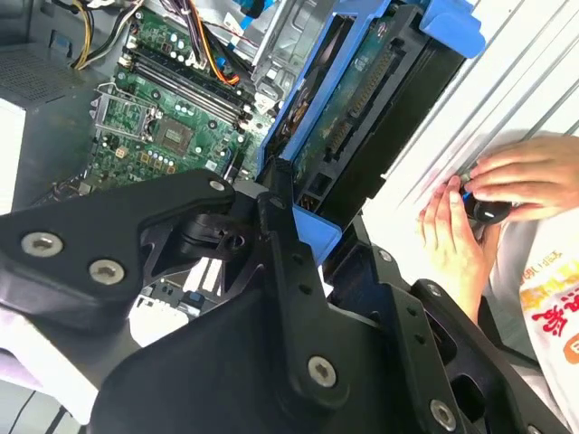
| range to point <510, 122> | 44 centimetres |
| estimated depth of point <190, 197> | 10 centimetres |
| depth reading for point <78, 165> | 47 centimetres |
| Distance (point <78, 165>, point <502, 183>) | 53 centimetres |
| farthest of point <217, 202> and point <502, 183> | point <502, 183> |
